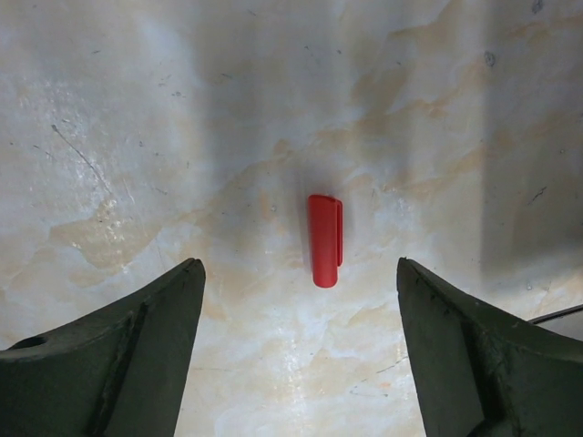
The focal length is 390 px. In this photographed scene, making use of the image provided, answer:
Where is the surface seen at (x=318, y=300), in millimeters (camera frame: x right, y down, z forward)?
(13, 39, 188)

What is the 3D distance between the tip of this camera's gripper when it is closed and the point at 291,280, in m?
0.034

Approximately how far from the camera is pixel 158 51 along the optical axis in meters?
0.136

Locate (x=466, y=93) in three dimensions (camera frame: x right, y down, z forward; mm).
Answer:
(70, -50, 154)

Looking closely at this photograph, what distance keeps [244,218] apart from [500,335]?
10.9cm

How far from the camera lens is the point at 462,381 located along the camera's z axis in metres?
0.085

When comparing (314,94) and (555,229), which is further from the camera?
(555,229)

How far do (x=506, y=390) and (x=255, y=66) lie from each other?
124 millimetres

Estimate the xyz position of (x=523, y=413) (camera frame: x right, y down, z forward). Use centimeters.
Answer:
(3.7, 3.1, 6.1)

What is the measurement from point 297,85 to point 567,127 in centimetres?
11.9

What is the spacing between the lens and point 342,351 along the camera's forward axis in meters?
0.204

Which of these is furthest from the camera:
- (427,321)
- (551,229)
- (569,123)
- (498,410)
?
(551,229)

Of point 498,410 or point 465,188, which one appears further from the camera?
point 465,188

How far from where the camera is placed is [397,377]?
8.50 inches

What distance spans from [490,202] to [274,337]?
120mm

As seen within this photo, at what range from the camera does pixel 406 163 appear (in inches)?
6.45

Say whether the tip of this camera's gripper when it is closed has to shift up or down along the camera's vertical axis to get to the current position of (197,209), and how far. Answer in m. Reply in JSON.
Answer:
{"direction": "up", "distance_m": 0.023}

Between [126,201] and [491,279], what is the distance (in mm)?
175

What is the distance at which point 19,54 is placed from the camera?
0.132 meters

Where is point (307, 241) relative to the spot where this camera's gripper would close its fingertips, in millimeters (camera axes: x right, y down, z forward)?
(4, -9, 25)

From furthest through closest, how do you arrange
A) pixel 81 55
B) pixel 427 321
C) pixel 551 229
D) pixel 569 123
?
pixel 551 229 → pixel 569 123 → pixel 81 55 → pixel 427 321

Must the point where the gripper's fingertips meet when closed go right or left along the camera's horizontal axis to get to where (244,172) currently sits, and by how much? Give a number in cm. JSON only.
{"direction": "left", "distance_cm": 2.2}

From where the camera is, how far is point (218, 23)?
0.134m

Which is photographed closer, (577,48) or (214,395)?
(577,48)

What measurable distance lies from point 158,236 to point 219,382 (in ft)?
0.290

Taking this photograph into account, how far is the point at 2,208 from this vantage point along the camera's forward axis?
152mm

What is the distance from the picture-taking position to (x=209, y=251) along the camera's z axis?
170 millimetres
